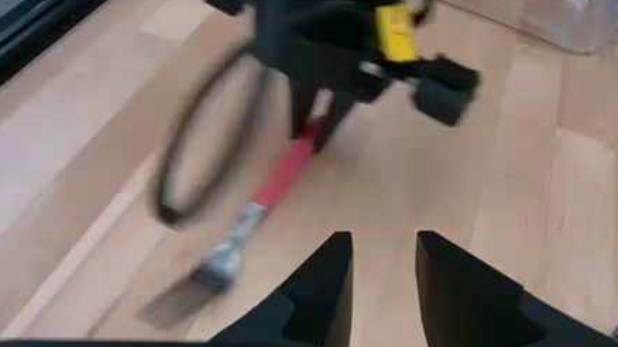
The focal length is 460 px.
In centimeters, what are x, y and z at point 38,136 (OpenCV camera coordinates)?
(-19.8, -2.8, 34.8)

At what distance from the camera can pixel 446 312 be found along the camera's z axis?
8.1 centimetres

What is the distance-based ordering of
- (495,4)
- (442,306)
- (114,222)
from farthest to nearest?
1. (495,4)
2. (114,222)
3. (442,306)

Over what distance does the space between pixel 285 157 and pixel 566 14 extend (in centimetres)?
29.5

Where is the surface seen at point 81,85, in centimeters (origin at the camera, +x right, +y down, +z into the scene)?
(-18.3, -7.1, 38.0)

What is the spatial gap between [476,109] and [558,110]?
0.072 m

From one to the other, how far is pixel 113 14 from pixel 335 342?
44.6 cm

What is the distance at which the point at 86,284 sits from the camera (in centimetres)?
28.2

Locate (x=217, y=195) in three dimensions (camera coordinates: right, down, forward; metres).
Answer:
(-0.062, 0.015, 0.319)

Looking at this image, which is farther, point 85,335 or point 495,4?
point 495,4

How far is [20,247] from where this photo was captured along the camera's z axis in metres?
0.295

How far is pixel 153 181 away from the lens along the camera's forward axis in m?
0.326

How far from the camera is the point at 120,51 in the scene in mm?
405

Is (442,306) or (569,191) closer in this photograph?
(442,306)

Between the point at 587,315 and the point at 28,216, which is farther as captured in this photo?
the point at 28,216

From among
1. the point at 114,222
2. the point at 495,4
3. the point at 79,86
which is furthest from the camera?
the point at 495,4

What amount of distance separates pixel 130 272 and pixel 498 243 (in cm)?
23.7

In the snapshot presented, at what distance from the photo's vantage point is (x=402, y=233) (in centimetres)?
30.3

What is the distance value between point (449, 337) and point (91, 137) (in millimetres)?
331

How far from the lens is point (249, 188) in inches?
12.73

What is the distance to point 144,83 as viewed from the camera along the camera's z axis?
38.3 centimetres

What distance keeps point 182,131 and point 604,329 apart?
315mm

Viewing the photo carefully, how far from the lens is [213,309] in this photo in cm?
27.3
